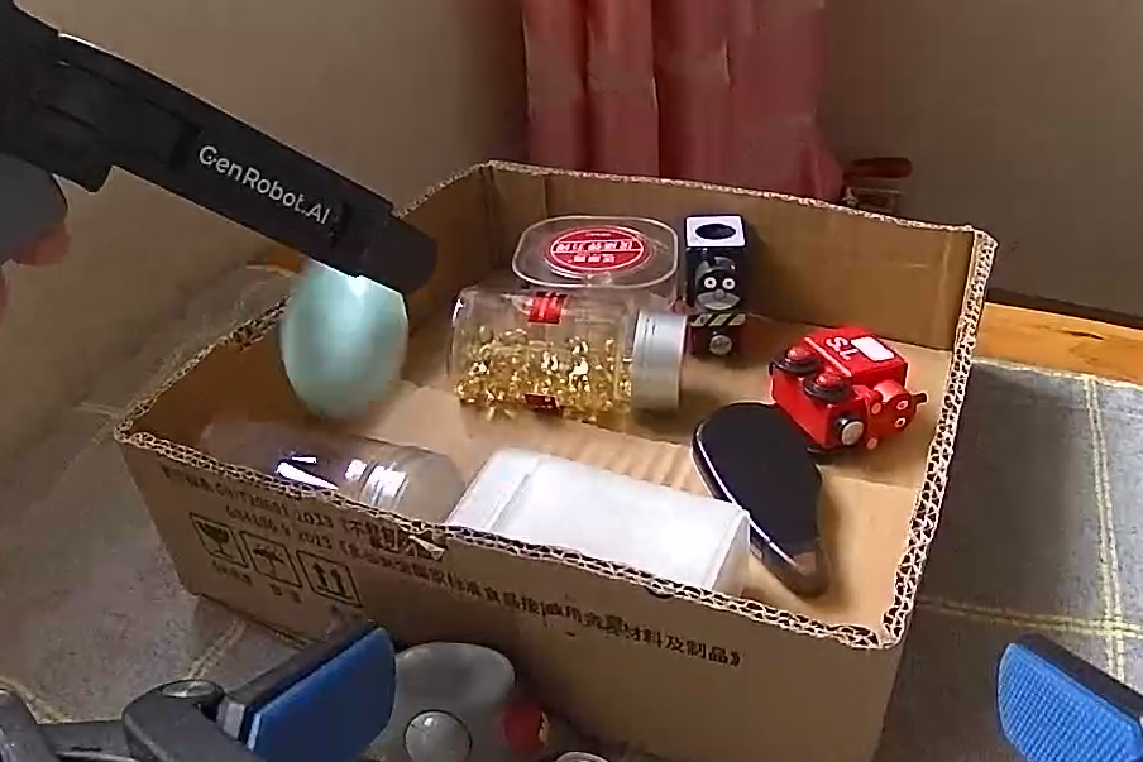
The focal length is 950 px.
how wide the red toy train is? 5.4 centimetres.
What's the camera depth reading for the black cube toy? 39.8 centimetres.
